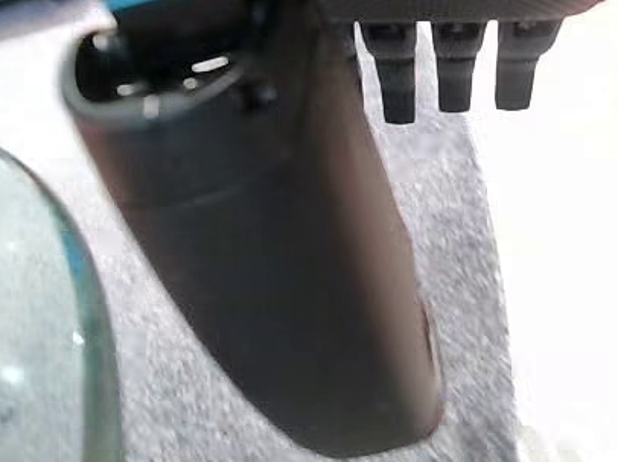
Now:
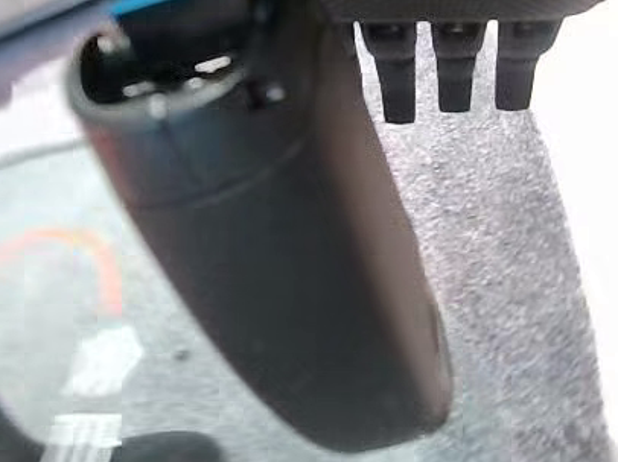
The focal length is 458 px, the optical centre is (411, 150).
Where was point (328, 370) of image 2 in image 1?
on the gripper
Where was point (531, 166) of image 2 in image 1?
[463, 210]
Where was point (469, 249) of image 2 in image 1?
hidden
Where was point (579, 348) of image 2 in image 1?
[494, 435]
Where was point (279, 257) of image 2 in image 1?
on the gripper
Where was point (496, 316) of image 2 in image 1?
hidden
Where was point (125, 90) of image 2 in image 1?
on the gripper
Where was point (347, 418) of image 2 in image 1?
on the gripper
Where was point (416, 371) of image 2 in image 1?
on the gripper
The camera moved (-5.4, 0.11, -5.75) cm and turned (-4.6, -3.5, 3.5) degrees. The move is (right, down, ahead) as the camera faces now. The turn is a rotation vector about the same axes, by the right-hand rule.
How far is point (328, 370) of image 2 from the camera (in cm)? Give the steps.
Match in image 1: it moves with the camera, so can't triangulate
Depth by eye ≈ 7.4 cm
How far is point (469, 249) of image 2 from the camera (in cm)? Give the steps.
Match in image 1: hidden, so can't triangulate
Depth by eye ≈ 47.4 cm
